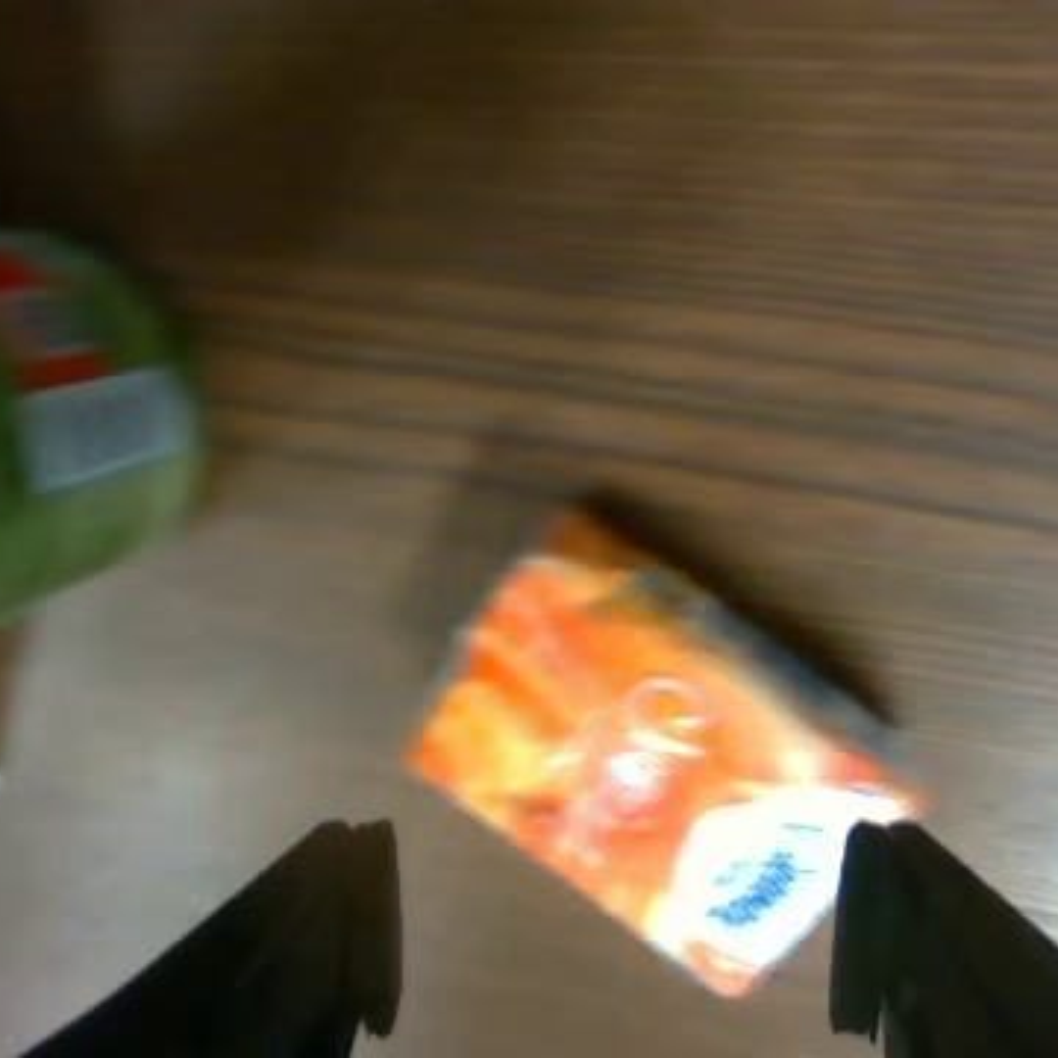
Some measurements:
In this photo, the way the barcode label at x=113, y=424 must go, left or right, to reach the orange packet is right.
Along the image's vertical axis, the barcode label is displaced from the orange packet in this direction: up.
